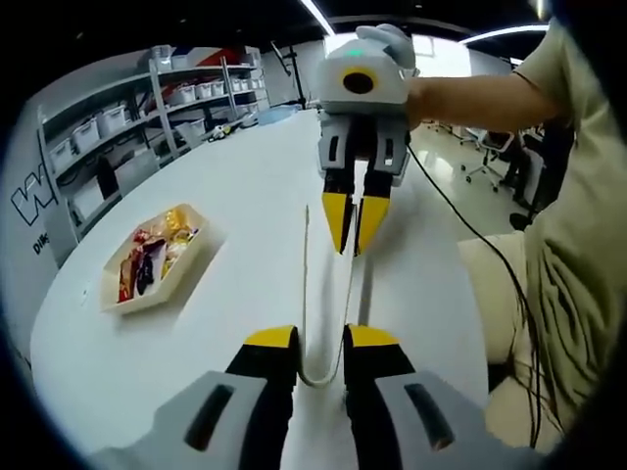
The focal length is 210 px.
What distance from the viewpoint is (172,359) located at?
0.127 meters

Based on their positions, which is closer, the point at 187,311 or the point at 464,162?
the point at 187,311

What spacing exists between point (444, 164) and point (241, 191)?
8.566 ft

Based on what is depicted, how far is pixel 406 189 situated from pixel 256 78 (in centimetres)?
467.1

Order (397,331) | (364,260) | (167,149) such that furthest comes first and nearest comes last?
(167,149), (364,260), (397,331)

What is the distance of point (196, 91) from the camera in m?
2.018

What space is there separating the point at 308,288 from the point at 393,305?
7.5cm

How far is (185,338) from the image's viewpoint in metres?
0.145

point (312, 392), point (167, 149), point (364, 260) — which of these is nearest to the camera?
point (312, 392)

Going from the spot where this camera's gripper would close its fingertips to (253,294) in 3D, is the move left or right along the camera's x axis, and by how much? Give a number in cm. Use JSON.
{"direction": "left", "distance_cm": 5.7}

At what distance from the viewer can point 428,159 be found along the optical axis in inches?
89.87

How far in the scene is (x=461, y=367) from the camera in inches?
3.78

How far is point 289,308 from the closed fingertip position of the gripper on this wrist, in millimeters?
46

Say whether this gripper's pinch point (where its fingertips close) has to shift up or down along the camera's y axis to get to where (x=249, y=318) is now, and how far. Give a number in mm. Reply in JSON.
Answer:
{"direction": "down", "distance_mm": 21}

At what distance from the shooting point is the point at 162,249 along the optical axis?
0.202m

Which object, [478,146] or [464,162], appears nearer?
[464,162]

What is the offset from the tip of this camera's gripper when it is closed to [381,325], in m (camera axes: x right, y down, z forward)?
(0.051, 0.018, 0.016)

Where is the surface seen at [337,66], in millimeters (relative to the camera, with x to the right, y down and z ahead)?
(15, -125, 115)

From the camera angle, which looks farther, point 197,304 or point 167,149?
point 167,149

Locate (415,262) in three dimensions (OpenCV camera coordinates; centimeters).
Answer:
(9.3, 2.7, 18.0)

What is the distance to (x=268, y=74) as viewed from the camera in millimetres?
3702

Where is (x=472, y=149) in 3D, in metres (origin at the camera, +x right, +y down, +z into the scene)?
(2.642, -1.458, 2.556)

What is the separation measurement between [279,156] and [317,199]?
0.902ft

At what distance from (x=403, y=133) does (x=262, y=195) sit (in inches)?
9.71

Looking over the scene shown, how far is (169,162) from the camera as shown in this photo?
1.922m

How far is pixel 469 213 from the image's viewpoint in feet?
4.417

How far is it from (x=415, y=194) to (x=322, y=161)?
0.169 m
